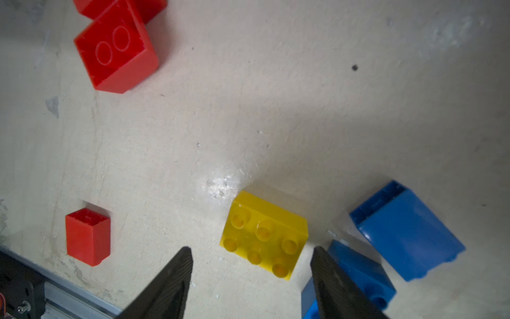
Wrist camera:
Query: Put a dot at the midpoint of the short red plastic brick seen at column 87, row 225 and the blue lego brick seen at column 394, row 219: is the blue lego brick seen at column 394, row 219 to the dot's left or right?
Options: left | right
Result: right
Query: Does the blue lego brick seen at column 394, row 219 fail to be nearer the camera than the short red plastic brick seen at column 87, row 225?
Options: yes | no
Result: no
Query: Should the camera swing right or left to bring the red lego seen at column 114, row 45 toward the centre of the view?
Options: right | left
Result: left
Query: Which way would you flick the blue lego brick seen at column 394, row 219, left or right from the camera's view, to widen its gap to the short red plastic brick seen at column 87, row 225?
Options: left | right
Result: right
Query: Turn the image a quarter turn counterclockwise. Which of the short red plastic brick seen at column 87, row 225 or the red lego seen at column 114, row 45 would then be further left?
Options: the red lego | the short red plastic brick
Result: the red lego
